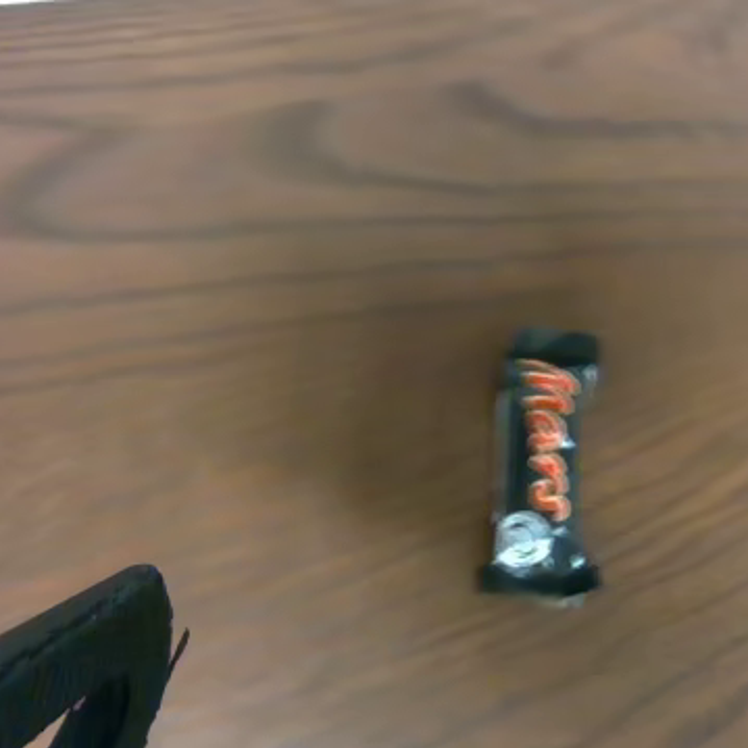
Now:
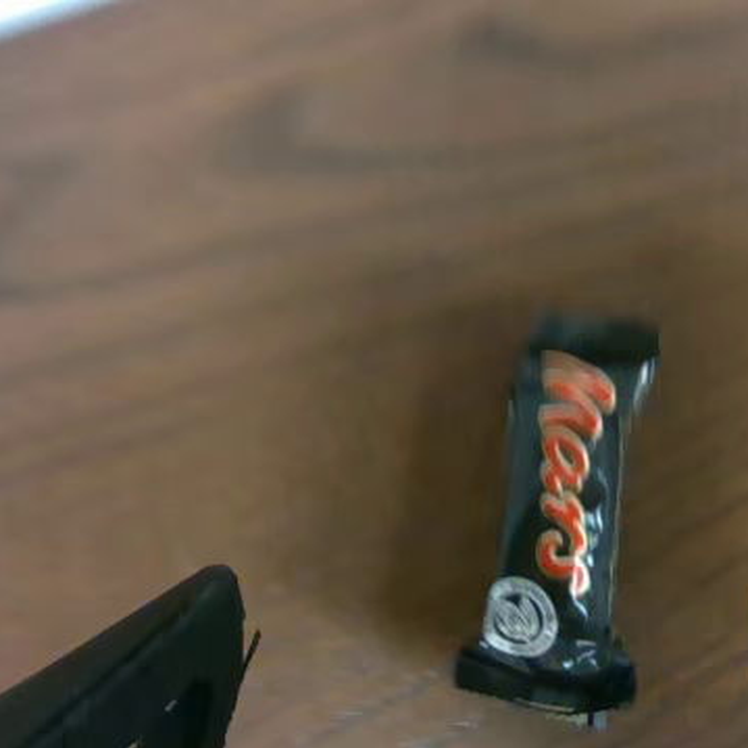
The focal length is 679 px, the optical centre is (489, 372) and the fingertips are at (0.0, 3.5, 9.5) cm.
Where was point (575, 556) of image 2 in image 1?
[556, 495]
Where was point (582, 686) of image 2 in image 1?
[563, 581]
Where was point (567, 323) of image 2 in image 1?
[535, 336]
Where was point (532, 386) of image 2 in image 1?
[515, 382]
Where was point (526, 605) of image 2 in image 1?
[523, 531]
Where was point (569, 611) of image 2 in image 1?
[556, 532]
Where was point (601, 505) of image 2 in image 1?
[570, 467]
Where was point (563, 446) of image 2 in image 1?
[542, 423]
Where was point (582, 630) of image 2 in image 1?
[565, 544]
